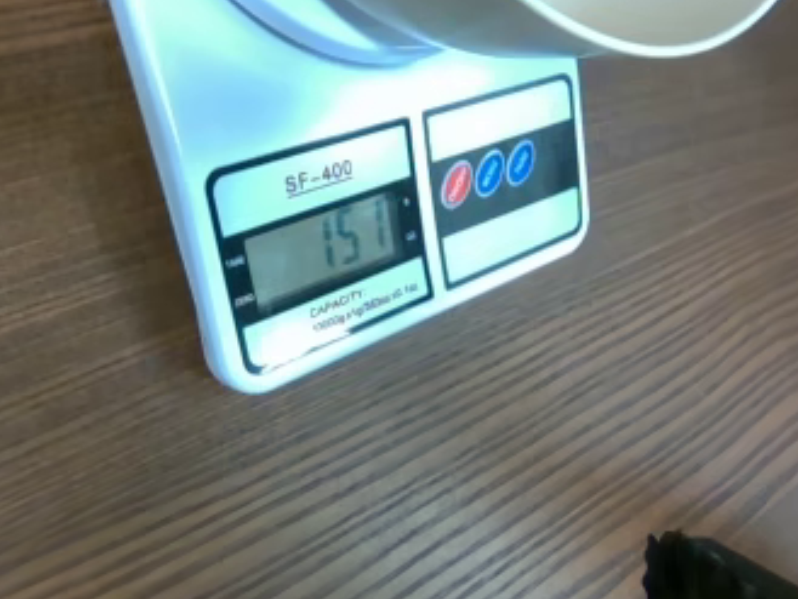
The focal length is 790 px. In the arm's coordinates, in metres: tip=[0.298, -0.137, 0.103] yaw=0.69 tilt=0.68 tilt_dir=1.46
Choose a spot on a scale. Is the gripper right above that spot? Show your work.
Scale: at (326, 250)
Going straight down, the gripper lands at: (63, 422)
Gap right in the picture: about 0.065 m
Gap up in the picture: about 0.045 m
Picture right, in the arm's axes = (cos(yaw), sin(yaw)) = (cos(0.69), sin(0.69)) = (0.771, 0.637)
Picture up, in the arm's axes = (-sin(yaw), cos(yaw)) = (-0.637, 0.771)
Move = gap right * picture right + gap up * picture up = 0.065 * (0.771, 0.637) + 0.045 * (-0.637, 0.771) = (0.021, 0.076) m
New position = tip + move = (0.298, -0.137) + (0.021, 0.076) = (0.319, -0.061) m
Length of the move = sqrt(0.021^2 + 0.076^2) = 0.079 m
Lined up (within 0.02 m)? 0.079 >= 0.02, so no
